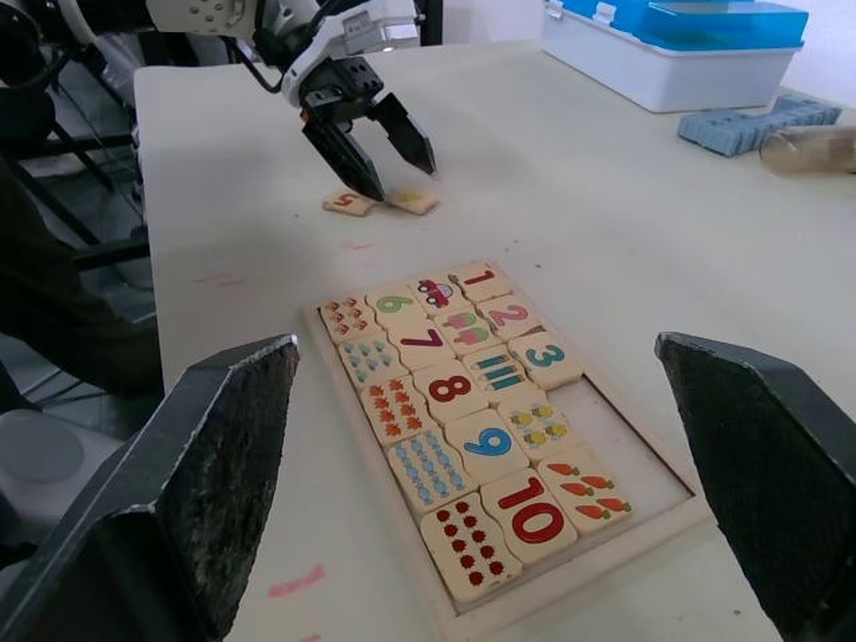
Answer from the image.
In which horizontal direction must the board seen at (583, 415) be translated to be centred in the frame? Left
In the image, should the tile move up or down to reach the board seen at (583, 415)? Up
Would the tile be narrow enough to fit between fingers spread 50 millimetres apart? Yes
